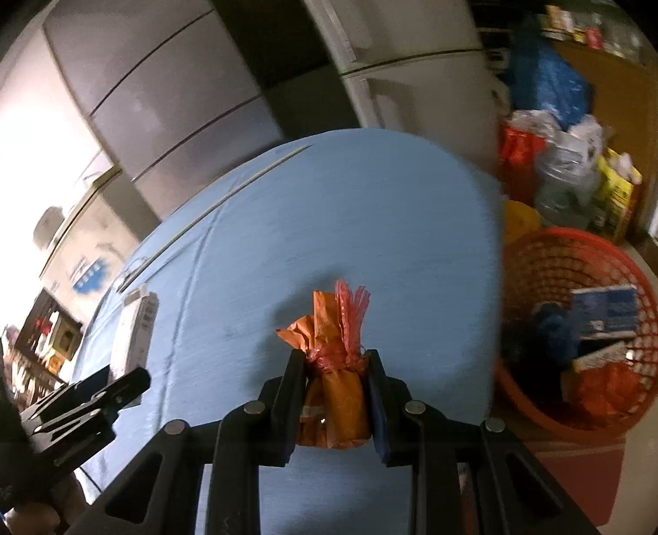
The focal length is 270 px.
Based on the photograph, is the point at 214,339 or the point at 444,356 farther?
the point at 214,339

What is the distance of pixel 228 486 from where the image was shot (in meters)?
0.042

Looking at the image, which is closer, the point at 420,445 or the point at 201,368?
the point at 420,445

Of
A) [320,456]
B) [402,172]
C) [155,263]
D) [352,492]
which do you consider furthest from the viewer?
[155,263]

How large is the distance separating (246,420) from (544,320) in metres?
0.324

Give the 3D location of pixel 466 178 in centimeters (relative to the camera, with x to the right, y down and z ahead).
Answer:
(16.2, -10.9, 27.7)

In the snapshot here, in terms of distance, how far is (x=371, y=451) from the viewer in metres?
0.130

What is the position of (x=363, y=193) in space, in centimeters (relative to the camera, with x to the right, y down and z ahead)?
(4.4, -9.5, 33.3)

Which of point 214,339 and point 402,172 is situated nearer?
point 214,339

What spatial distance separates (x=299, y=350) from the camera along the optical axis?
0.110m

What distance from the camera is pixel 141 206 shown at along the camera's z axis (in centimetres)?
103.4

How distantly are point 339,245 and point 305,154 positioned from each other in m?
0.355

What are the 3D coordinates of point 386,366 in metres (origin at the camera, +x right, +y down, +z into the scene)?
(0.038, 0.066, 0.168)

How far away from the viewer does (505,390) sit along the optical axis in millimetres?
158

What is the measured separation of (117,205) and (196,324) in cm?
105.7

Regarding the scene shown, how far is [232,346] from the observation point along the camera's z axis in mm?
235

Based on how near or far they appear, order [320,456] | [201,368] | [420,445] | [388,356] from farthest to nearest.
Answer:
[201,368] > [388,356] > [320,456] > [420,445]

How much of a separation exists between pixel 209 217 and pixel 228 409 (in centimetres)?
42.8

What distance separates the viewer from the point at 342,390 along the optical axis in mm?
91

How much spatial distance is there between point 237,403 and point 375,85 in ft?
2.777

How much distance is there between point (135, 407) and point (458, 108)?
1090 mm

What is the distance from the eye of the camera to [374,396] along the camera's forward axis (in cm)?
8.3

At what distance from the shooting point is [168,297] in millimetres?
357
